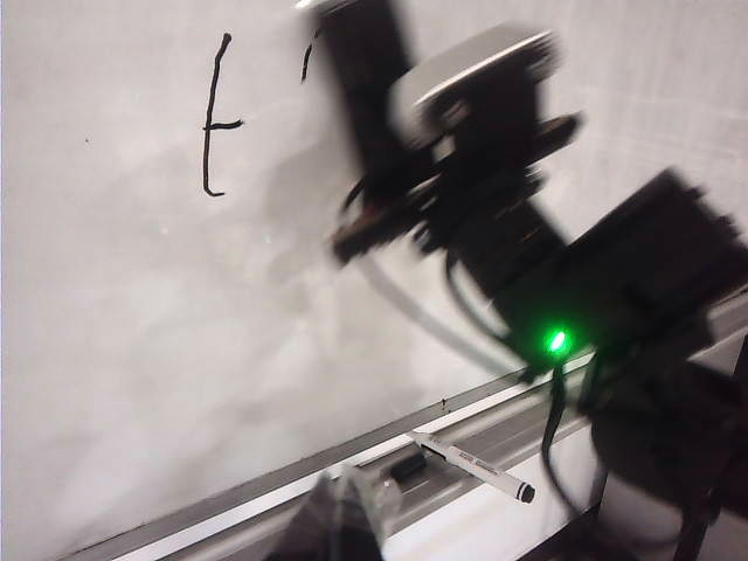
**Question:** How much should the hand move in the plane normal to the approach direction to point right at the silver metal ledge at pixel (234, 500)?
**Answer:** 4.2 inches left and 10.5 inches down.

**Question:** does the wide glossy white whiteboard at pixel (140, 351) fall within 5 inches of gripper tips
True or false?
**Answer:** False.

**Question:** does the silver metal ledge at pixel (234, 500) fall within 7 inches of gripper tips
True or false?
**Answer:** False.

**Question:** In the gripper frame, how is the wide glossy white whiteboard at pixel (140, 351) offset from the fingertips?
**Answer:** 5.7 inches left, 4.7 inches down and 8.0 inches forward.

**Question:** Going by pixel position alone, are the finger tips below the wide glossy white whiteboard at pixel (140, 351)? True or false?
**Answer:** True.

